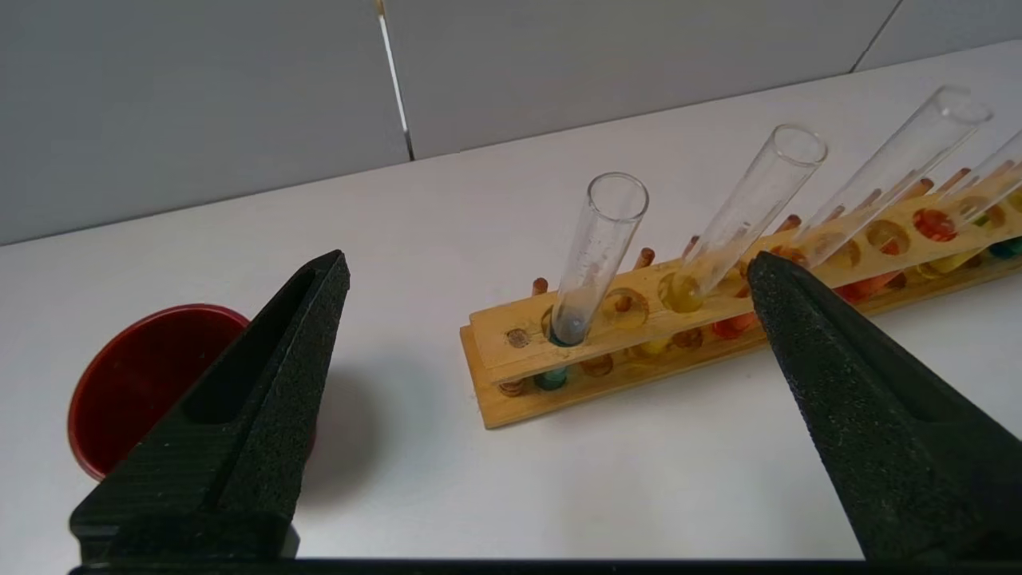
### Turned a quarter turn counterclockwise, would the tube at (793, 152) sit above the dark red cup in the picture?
yes

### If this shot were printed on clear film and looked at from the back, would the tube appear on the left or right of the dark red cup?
left

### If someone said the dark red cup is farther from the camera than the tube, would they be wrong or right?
right

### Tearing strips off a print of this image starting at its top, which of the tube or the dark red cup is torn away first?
the tube

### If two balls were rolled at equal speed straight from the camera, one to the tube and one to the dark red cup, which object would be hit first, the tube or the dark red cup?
the tube

